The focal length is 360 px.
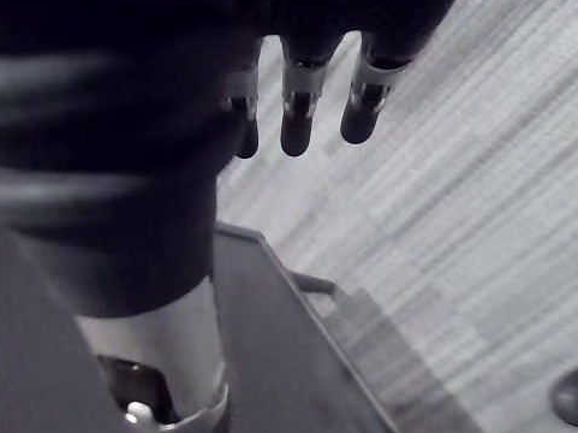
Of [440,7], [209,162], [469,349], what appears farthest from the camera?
[469,349]

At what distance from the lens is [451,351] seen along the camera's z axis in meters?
0.729

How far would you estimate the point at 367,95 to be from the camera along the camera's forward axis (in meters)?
0.159

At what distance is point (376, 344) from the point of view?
76.9 centimetres

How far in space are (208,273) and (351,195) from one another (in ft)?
3.402

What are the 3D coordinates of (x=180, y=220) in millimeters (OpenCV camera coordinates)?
(-19, 1, 61)

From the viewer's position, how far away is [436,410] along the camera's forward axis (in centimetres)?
67.4

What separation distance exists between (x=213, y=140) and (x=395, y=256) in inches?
34.74

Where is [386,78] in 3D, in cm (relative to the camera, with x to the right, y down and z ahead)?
(3.6, -5.1, 14.6)

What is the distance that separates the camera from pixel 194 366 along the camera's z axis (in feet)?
0.252

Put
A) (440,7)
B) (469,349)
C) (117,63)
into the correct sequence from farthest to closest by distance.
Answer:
1. (469,349)
2. (440,7)
3. (117,63)

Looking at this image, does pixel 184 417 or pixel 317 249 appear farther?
pixel 317 249

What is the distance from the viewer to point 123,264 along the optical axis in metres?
0.059

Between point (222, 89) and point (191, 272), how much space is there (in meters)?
0.033

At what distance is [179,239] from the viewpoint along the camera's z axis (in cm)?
6.2

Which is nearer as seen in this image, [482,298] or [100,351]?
[100,351]

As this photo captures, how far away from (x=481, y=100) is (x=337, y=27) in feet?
3.154

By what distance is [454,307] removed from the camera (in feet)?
2.552

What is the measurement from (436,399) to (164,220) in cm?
76.7

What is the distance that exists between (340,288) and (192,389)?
816mm

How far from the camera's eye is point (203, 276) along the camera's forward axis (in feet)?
0.237

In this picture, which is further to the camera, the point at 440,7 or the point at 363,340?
the point at 363,340

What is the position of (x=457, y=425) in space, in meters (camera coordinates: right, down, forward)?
(0.291, 0.365, 0.651)
